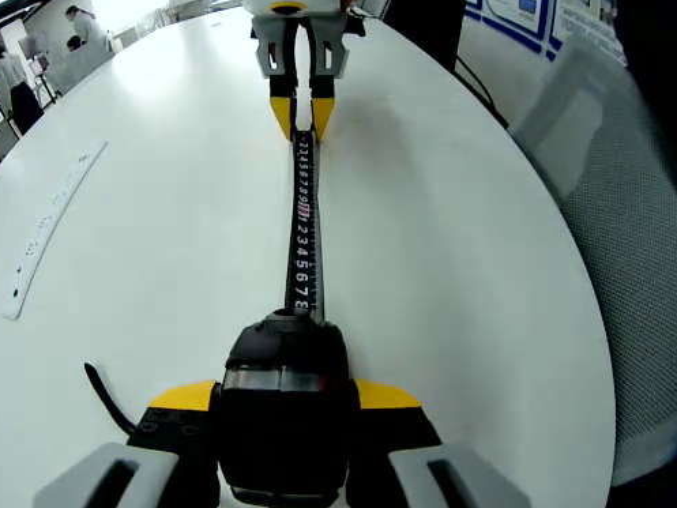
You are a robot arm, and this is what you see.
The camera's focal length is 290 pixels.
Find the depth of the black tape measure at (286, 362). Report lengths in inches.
roughly 3.3 inches
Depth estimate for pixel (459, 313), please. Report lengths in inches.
roughly 7.0 inches
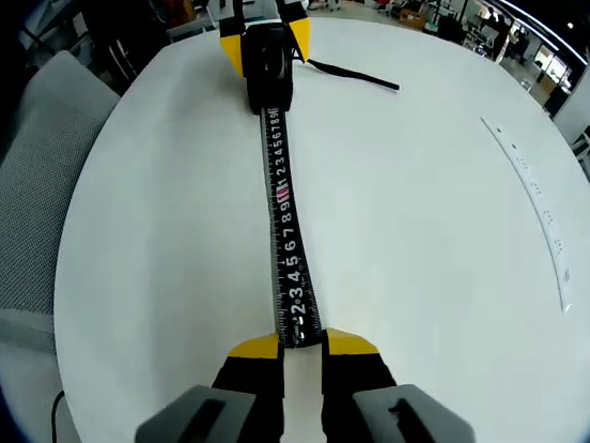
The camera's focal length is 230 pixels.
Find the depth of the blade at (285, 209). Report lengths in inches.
roughly 6.1 inches
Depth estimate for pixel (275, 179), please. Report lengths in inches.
roughly 6.5 inches
